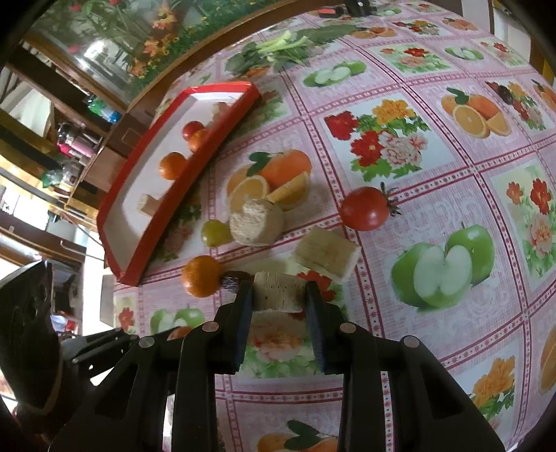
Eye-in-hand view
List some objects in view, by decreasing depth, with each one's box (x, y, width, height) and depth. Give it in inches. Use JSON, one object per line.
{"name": "red and white tray", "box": [97, 82, 162, 204], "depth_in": 10.1}
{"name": "red tomato", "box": [182, 121, 22, 19], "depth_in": 9.3}
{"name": "red tomato", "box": [188, 128, 21, 25], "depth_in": 8.8}
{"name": "orange tangerine", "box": [228, 175, 41, 37], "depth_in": 7.7}
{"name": "orange tangerine", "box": [258, 149, 54, 42], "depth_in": 7.5}
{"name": "green grape", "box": [201, 219, 32, 28], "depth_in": 7.0}
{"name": "orange tangerine", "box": [266, 172, 44, 39], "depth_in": 6.9}
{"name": "orange tangerine", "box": [181, 255, 41, 43], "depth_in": 6.1}
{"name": "red tomato", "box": [340, 184, 60, 47], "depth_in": 4.8}

